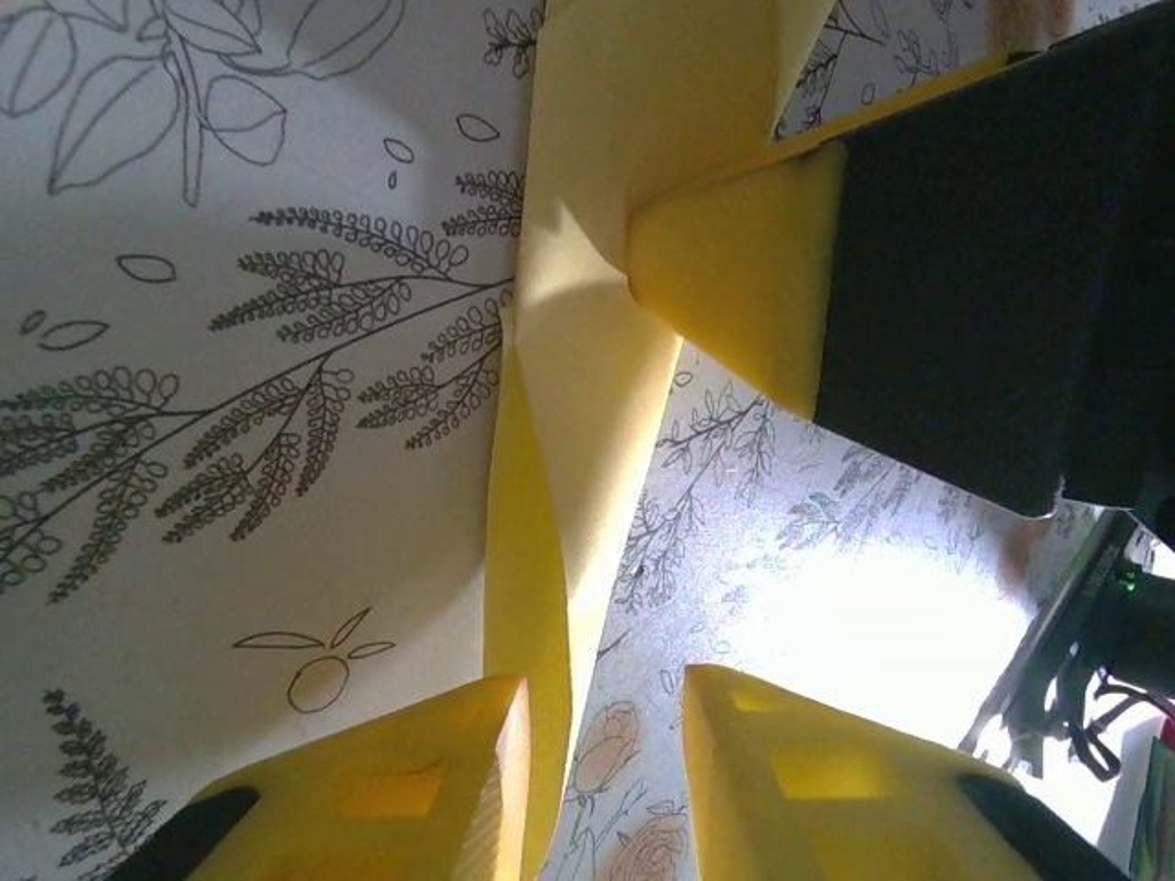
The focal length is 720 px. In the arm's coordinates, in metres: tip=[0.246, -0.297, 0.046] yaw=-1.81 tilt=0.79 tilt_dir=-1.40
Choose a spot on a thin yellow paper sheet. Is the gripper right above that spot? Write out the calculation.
Thin yellow paper sheet: pixel (654, 90)
Going straight down, the gripper lands at: (494, 641)
Gap right in the picture: about 0.033 m
Gap up in the picture: about 0.086 m
Picture right, in the arm's axes = (cos(yaw), sin(yaw)) = (cos(-1.81), sin(-1.81)) = (-0.237, -0.972)
Picture up, in the arm's axes = (-sin(yaw), cos(yaw)) = (0.972, -0.237)
Move = gap right * picture right + gap up * picture up = 0.033 * (-0.237, -0.972) + 0.086 * (0.972, -0.237) = (0.076, -0.052) m
Target = tip + move = (0.246, -0.297) + (0.076, -0.052) = (0.322, -0.349) m
Length of the move = sqrt(0.076^2 + (-0.052)^2) = 0.092 m
Lined up (within 0.02 m)? 0.092 >= 0.02, so no
